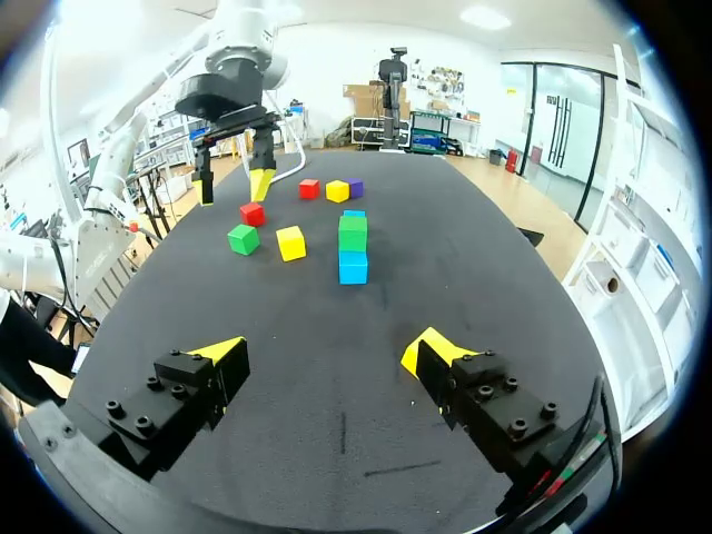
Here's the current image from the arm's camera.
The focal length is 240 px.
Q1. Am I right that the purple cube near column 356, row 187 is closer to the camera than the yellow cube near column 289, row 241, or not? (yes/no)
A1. No

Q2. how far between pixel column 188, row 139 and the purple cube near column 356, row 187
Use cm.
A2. 435.7 centimeters

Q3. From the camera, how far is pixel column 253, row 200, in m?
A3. 0.247 meters

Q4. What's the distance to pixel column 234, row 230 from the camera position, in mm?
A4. 303 millimeters

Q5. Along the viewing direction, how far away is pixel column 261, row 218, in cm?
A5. 36.6 centimeters

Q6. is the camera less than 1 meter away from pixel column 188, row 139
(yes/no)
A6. No

